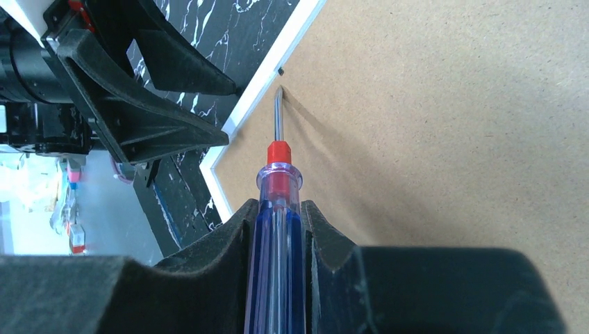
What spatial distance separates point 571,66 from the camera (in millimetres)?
117

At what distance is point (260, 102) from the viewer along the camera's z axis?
246 mm

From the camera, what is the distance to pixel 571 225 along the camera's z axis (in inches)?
4.66

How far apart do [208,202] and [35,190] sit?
2.662 ft

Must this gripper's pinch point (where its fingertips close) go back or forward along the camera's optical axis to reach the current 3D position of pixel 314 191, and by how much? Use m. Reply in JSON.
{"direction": "forward", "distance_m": 0.060}

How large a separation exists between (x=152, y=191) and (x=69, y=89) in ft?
0.90

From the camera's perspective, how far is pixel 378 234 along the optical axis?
0.580 feet

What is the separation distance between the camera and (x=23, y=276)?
0.03 meters

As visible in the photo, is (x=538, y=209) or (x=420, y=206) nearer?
(x=538, y=209)

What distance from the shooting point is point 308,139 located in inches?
8.34

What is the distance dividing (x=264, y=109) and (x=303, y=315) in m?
0.17

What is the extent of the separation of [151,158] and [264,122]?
0.312ft

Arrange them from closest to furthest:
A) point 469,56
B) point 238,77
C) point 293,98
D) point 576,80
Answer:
point 576,80, point 469,56, point 293,98, point 238,77

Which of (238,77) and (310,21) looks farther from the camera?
(238,77)

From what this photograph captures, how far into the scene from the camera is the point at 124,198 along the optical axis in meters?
0.53

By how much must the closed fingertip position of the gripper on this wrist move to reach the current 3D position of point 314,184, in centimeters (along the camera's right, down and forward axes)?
(2.1, -0.8, 6.0)

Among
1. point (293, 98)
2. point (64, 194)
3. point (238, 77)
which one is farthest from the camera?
point (64, 194)

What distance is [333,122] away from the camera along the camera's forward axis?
197mm

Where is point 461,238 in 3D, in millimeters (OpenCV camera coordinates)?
(81, 33, 146)

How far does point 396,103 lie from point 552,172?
7.6 cm

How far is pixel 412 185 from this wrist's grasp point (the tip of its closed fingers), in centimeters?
7.3

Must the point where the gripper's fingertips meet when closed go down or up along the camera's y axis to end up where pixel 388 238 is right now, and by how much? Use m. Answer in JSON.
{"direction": "down", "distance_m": 0.021}

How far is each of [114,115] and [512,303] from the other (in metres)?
0.23

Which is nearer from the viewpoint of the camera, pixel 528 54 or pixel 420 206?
pixel 528 54

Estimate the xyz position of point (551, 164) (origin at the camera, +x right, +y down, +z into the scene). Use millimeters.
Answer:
(105, -2, 122)

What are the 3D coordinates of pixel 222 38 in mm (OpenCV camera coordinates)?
(-72, -131, 300)

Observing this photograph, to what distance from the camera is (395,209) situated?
0.554ft
